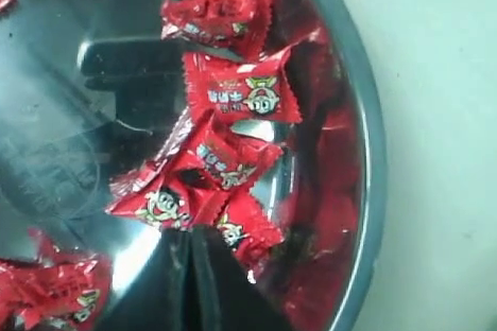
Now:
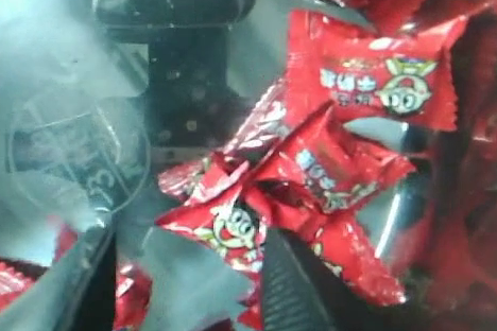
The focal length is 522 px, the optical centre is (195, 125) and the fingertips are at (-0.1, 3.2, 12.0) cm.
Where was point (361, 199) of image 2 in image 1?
[249, 177]
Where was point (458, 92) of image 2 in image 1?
[297, 95]
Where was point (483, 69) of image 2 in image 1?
[315, 80]
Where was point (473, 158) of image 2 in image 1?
[324, 142]
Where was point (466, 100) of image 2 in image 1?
[307, 101]
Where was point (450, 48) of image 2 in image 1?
[284, 67]
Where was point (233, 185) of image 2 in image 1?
[157, 176]
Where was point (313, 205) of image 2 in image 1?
[215, 184]
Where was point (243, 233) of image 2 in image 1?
[169, 208]
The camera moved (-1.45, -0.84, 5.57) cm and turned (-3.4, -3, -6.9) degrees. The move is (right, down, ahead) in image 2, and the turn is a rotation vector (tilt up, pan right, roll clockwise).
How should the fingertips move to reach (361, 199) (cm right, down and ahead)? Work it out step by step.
In image 1: (249, 177)
Lens distortion: small
Corrected for the turn = (249, 177) rotated by (3.4, 3, 6.9) degrees = (272, 154)
Disparity in x = 272 − 361 = -89 px
Pixels from centre = 272 − 195 = 77 px
Depth = (focal length × move right − pixels from centre × move ahead) / disparity = (522 × (-1.45) − 77 × 5.57) / (-89) = (-756.9 − 428.89) / (-89) = -1185.79 / (-89) = 13.3 cm
Right of the camera = (x − centre x) × depth / focal length = (361 − 195) × 13.3 / 522 = 4.2 cm
Down from the camera = (y − centre y) × depth / focal length = (199 − 125) × 13.3 / 522 = 1.9 cm
Offset = (right, down, depth) − fingertips = (4.2, 1.9, 13.3) − (-0.1, 3.2, 12.0) = (4.3, -1.3, 1.3) cm
Would closing now pinch that exact spot? no
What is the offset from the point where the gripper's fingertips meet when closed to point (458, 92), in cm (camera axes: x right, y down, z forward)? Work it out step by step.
In image 1: (297, 95)
Lens distortion: small
Corrected for the turn = (297, 95) rotated by (3.4, 3, 6.9) degrees = (331, 78)
Disparity in x = 331 − 458 = -127 px
Pixels from centre = 331 − 195 = 136 px
Depth = (focal length × move right − pixels from centre × move ahead) / disparity = (522 × (-1.45) − 136 × 5.57) / (-127) = (-756.9 − 757.52) / (-127) = -1514.42 / (-127) = 11.9 cm
Right of the camera = (x − centre x) × depth / focal length = (458 − 195) × 11.9 / 522 = 6.0 cm
Down from the camera = (y − centre y) × depth / focal length = (92 − 125) × 11.9 / 522 = -0.8 cm
Offset = (right, down, depth) − fingertips = (6.0, -0.8, 11.9) − (-0.1, 3.2, 12.0) = (6.1, -4.0, -0.1) cm
Would closing now pinch that exact spot? no
